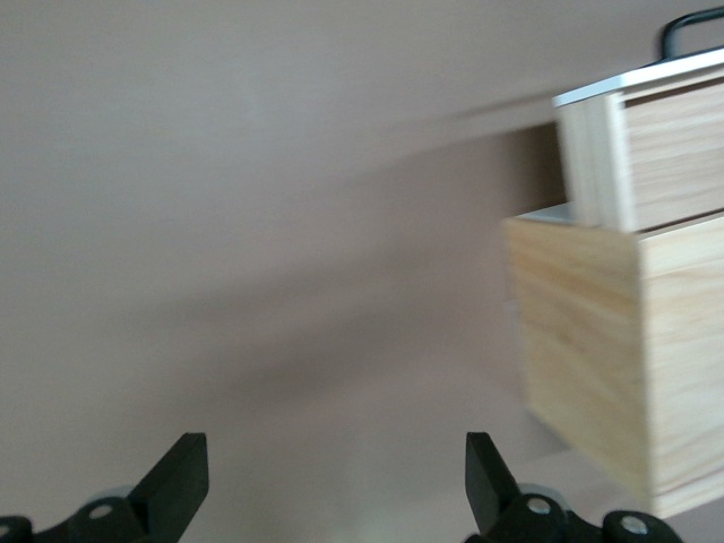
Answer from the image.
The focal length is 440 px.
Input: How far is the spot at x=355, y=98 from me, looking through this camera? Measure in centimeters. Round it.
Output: 45cm.
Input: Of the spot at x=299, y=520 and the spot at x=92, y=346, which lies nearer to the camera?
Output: The spot at x=92, y=346.
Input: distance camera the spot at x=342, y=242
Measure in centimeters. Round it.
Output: 48cm.
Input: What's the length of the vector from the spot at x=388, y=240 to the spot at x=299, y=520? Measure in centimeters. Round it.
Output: 37cm.
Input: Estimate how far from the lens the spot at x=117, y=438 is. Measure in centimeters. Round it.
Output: 48cm.
